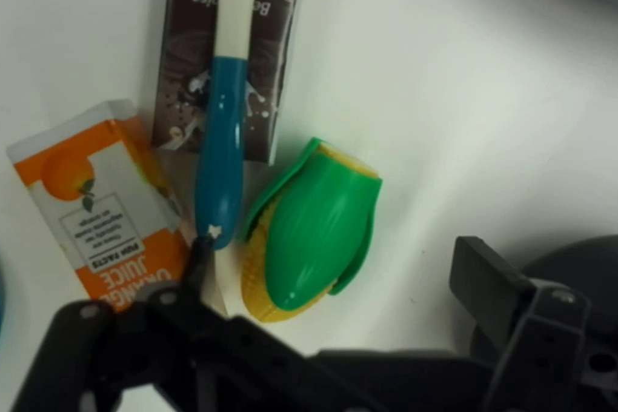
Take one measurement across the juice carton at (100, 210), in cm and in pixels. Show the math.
Actual span ≈ 4.1 cm
Edges: (52, 233), (165, 181)
Apparent span = √((165 - 52)² + (233 - 181)²) = 124 px
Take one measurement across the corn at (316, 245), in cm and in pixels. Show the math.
Actual span ≈ 4.5 cm
Edges: (251, 209), (359, 269)
Apparent span = √((359 - 251)² + (269 - 209)²) = 124 px
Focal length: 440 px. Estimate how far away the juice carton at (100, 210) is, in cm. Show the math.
Distance = focal length × actual span / apparent span = 440 × 4.1 / 124 = 14.5 cm
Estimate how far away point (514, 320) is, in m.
0.125
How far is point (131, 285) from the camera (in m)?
0.149
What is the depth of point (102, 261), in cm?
14.8
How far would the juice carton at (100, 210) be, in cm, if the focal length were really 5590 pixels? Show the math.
Distance = focal length × actual span / apparent span = 5590 × 4.1 / 124 = 184.8 cm
